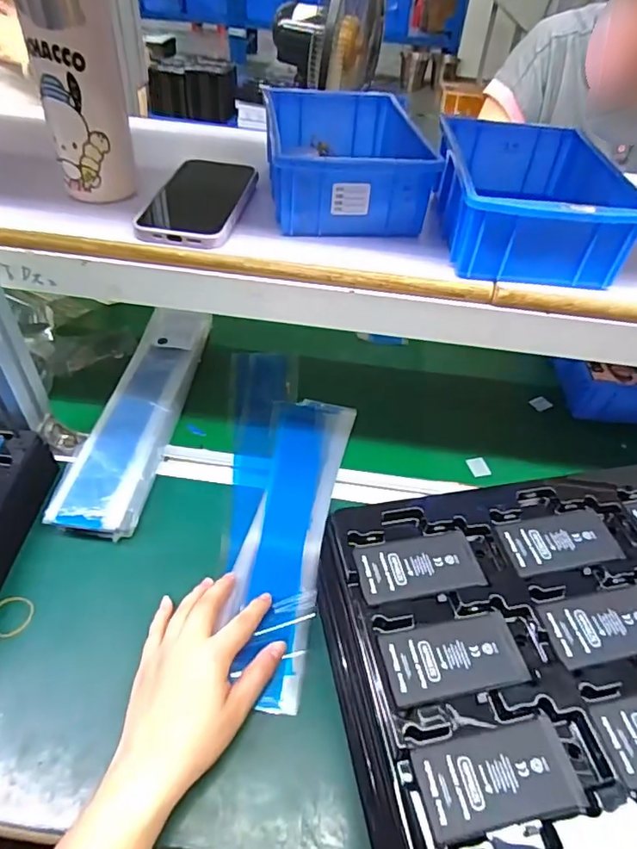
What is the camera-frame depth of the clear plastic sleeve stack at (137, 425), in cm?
58.6
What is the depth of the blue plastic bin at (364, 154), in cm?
48.8
